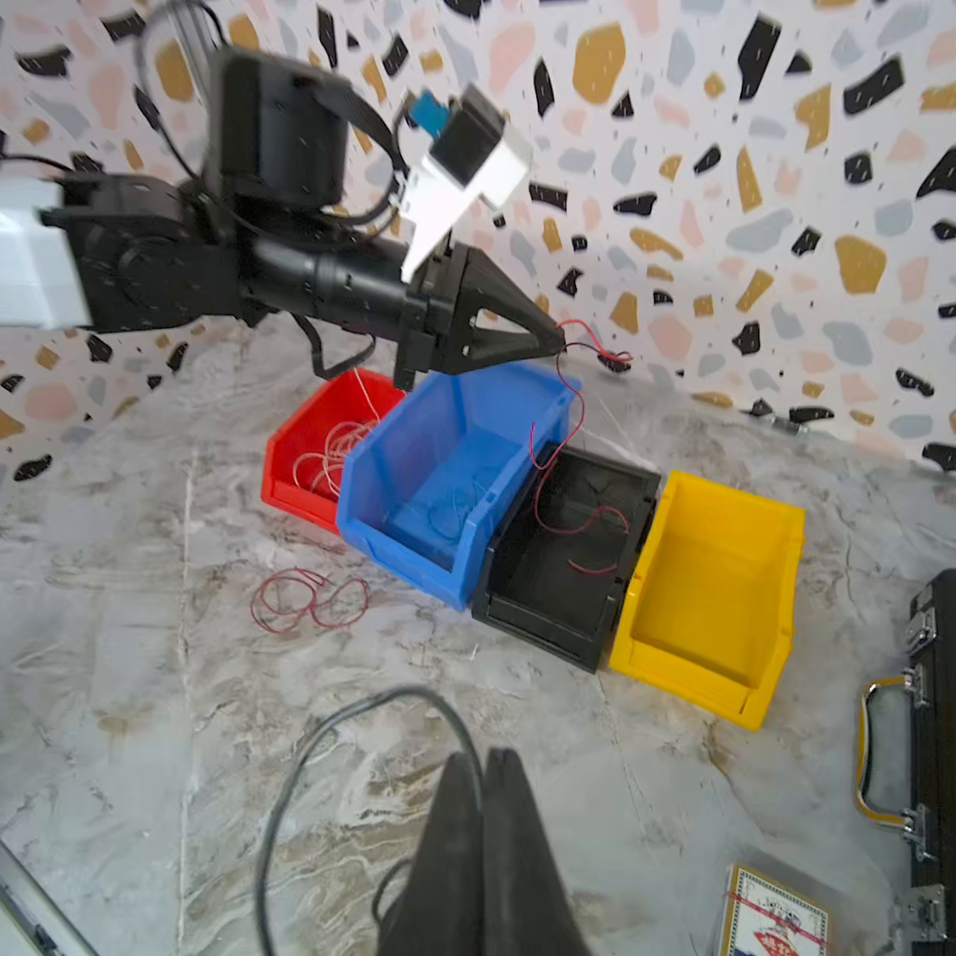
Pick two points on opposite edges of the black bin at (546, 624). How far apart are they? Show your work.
Physical span ≈ 18.4 cm
Edge pixels: (534, 644), (595, 454)
Apparent span = sqrt((595 - 534)^2 + (644 - 454)^2) = 200 px
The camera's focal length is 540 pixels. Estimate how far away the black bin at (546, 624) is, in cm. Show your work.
Depth = focal length * physical span / apparent span = 540 * 18.4 / 200 = 49.7 cm
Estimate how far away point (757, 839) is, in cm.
39.4
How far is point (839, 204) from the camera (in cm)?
50.7
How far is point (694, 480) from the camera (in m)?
0.511
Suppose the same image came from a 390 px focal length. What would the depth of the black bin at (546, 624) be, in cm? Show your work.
Depth = focal length * physical span / apparent span = 390 * 18.4 / 200 = 35.9 cm
